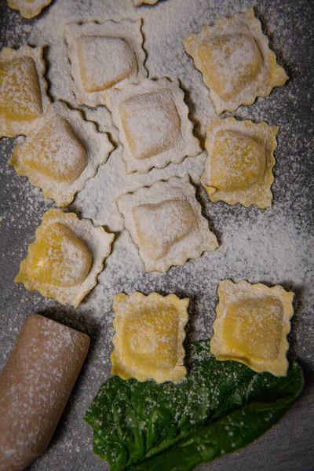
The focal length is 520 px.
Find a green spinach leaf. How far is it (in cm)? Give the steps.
Location: (188, 413)
Edge pixels: (94, 436), (301, 386)
Span in the image = √((301 - 94)² + (436 - 386)²) = 213 px
Physical span ≈ 12.5 cm
Distance = focal length · physical span / span in the image = 520 · 12.5 / 213 = 30.5 cm
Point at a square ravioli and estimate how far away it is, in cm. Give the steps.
Location: (235, 61)
Edge pixels: (215, 24), (255, 98)
Span in the image = √((255 - 215)² + (98 - 24)²) = 84 px
Physical span ≈ 5.0 cm
Distance = focal length · physical span / span in the image = 520 · 5.0 / 84 = 31.0 cm
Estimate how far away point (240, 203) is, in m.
0.315
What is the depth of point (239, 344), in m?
0.303
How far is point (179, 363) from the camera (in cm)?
30.6
